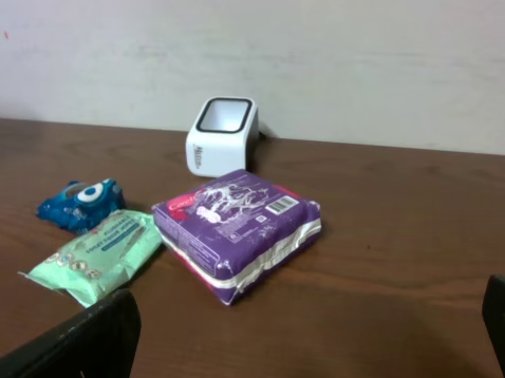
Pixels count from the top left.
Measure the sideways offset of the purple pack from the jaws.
About 2.3 in to the left, I think.
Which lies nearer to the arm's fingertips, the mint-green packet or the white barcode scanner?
I'd say the mint-green packet.
